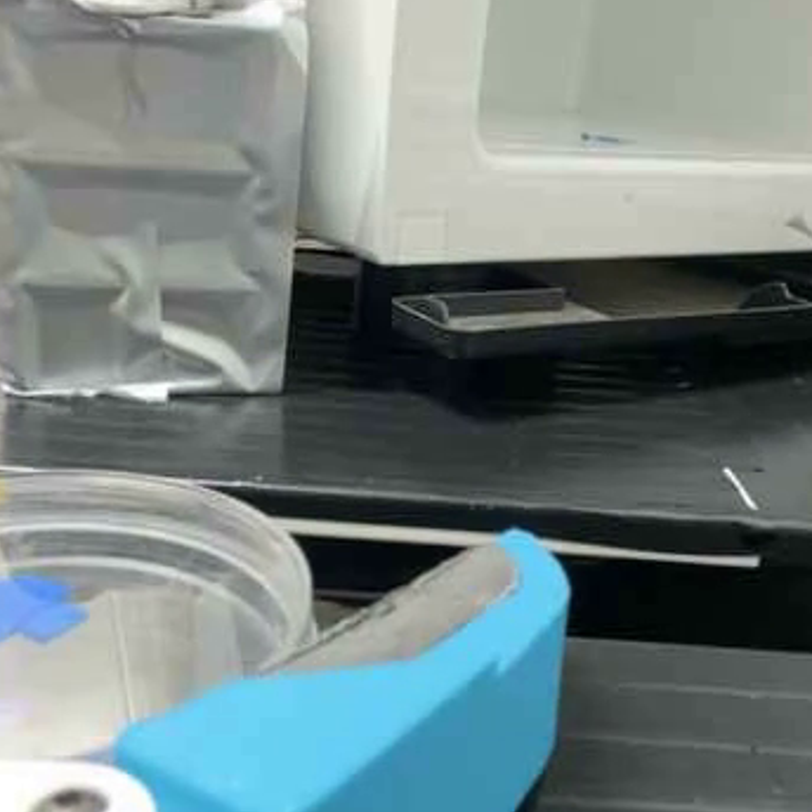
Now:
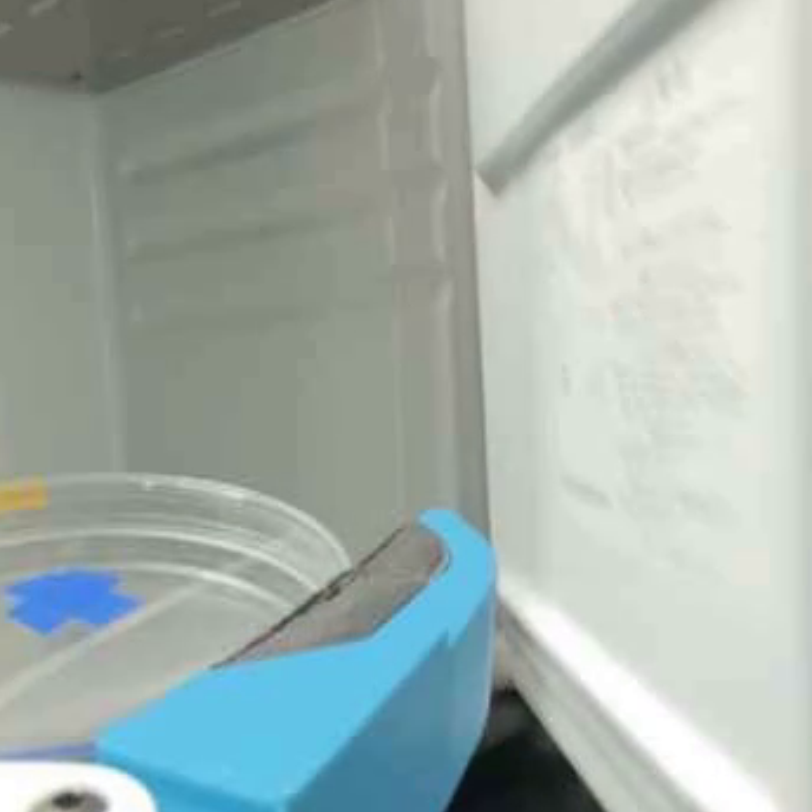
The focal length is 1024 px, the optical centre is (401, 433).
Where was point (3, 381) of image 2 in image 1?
out of view
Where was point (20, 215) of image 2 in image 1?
out of view
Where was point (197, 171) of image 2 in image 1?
out of view
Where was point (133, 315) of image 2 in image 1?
out of view
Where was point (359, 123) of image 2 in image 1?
out of view
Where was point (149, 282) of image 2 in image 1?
out of view
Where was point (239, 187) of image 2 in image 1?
out of view
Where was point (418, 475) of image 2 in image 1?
out of view
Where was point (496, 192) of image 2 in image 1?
out of view
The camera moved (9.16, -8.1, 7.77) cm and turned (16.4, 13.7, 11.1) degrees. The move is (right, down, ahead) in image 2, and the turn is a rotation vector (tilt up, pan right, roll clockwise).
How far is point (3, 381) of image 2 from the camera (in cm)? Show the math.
Same point in image 1: out of view, so can't triangulate
Depth ≈ 59.1 cm
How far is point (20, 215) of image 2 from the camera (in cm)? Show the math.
Same point in image 1: out of view, so can't triangulate
Depth ≈ 59.1 cm
